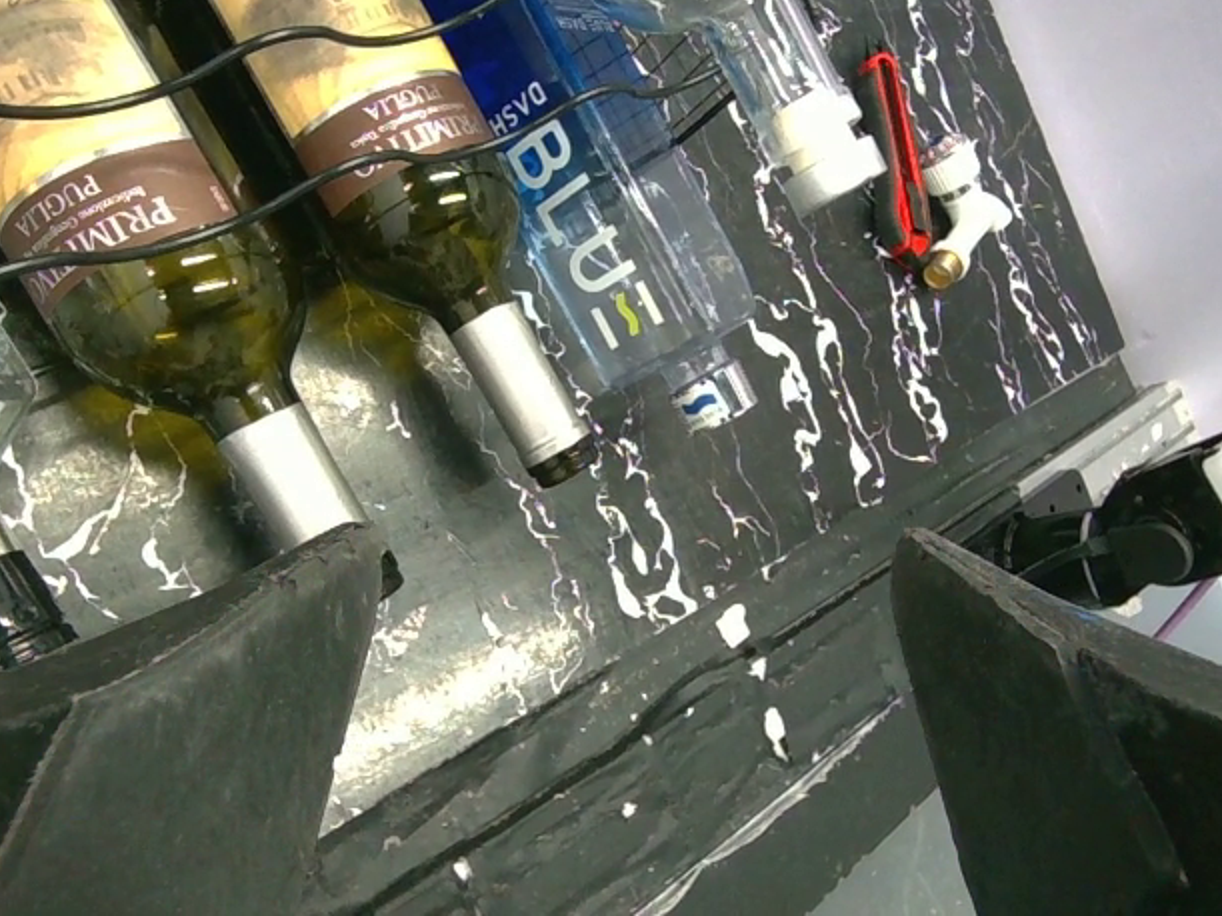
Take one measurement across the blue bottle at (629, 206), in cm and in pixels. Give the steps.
Actual size ≈ 7.7 cm
Opposite edges: (528, 251), (695, 178)
Size in the image = √((695 − 528)² + (251 − 178)²) = 182 px
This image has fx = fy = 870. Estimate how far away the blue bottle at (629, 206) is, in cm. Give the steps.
Depth = focal length × actual size ÷ size in the image = 870 × 7.7 ÷ 182 = 36.8 cm
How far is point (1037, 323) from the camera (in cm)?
63.8
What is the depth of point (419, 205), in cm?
29.9
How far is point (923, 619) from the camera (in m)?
0.136
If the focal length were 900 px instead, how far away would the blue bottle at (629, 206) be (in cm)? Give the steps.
Depth = focal length × actual size ÷ size in the image = 900 × 7.7 ÷ 182 = 38.1 cm
